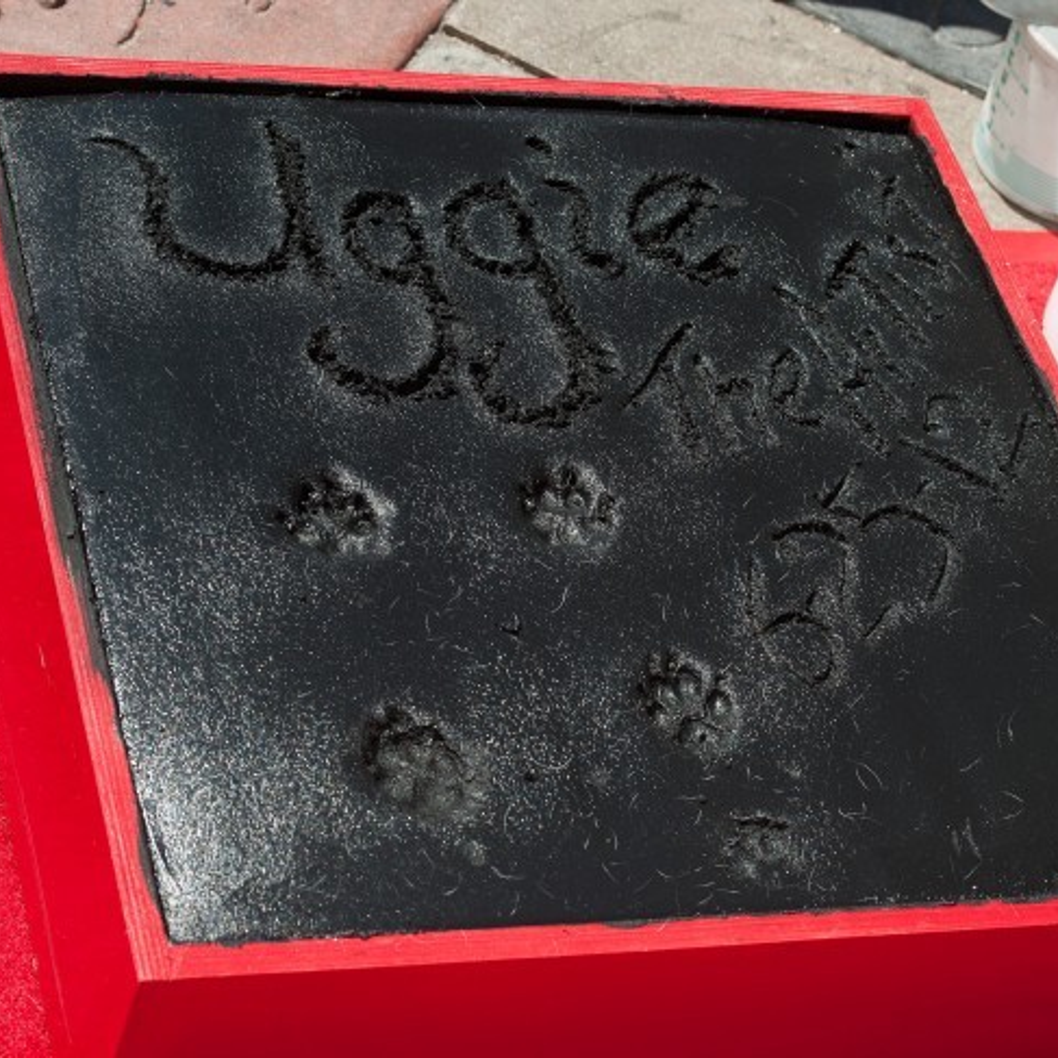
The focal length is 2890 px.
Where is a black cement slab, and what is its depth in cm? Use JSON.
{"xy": [574, 524], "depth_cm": 136.8}
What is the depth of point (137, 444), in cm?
133.0
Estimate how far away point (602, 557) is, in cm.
136.2
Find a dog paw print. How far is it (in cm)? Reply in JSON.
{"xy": [420, 765], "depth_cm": 128.7}
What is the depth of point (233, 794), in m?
1.260
